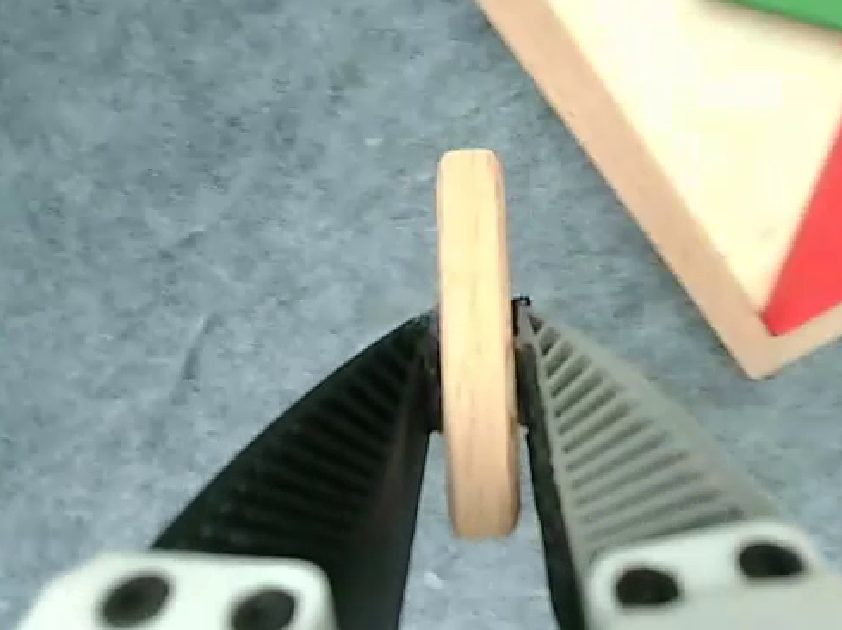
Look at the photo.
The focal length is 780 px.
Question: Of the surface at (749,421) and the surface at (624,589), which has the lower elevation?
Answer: the surface at (749,421)

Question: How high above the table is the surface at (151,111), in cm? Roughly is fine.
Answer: 0 cm

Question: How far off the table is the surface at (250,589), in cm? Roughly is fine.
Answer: 10 cm

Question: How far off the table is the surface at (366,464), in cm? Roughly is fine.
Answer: 8 cm

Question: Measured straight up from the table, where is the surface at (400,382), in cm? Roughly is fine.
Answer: 6 cm

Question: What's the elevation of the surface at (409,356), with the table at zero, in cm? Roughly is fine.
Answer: 6 cm

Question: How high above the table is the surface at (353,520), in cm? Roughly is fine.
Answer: 9 cm

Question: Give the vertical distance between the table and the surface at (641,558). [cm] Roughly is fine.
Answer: 10 cm

